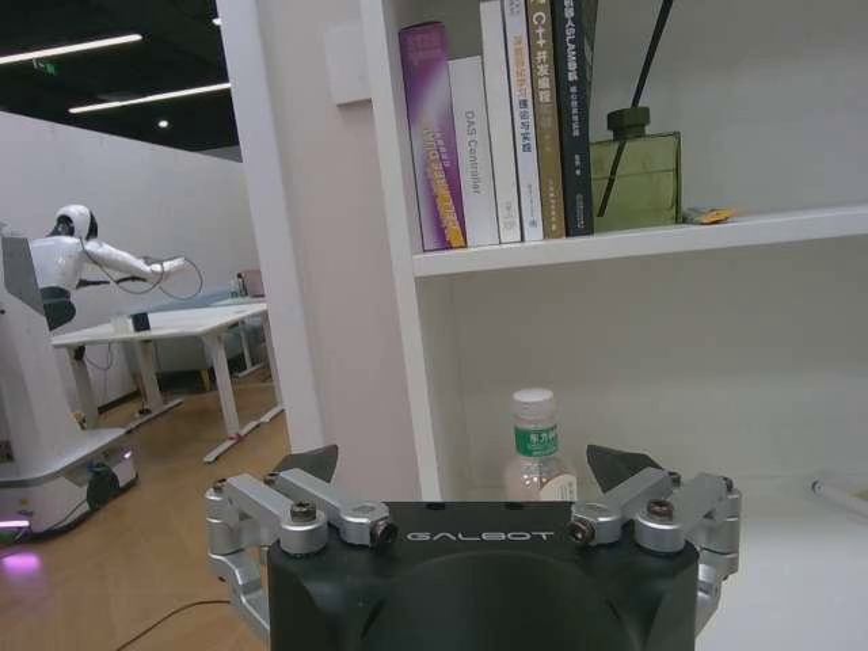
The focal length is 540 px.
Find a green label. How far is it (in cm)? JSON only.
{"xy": [537, 441], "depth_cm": 50.0}
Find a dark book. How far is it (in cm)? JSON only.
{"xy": [571, 54], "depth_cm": 46.1}
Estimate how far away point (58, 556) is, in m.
2.151
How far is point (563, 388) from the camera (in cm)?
71.4
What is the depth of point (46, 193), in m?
3.549
